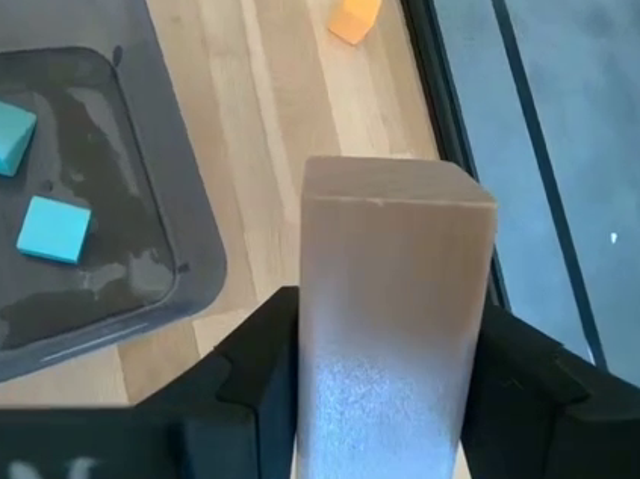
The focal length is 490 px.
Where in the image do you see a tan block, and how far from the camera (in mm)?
[394,322], 78 mm

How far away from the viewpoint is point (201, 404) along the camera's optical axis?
0.061 metres

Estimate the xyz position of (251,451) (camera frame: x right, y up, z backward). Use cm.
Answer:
(-0.9, -2.8, -6.4)

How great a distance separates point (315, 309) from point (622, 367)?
2.167 m

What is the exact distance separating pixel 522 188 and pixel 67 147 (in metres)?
1.696

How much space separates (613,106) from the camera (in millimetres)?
2074

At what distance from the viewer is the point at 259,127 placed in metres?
0.368

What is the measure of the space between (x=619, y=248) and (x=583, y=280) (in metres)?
0.273

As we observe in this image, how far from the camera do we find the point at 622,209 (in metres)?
1.996

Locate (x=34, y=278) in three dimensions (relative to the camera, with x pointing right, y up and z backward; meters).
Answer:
(-0.169, -0.023, -0.286)

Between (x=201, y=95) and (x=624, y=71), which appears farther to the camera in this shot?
(x=624, y=71)

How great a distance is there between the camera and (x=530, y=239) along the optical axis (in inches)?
67.89

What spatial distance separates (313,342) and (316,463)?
2.6cm

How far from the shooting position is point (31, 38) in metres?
0.298

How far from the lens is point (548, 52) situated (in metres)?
1.930

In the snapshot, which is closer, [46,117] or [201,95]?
[46,117]

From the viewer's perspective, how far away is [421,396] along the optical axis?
82mm

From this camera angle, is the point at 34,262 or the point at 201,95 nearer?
the point at 34,262
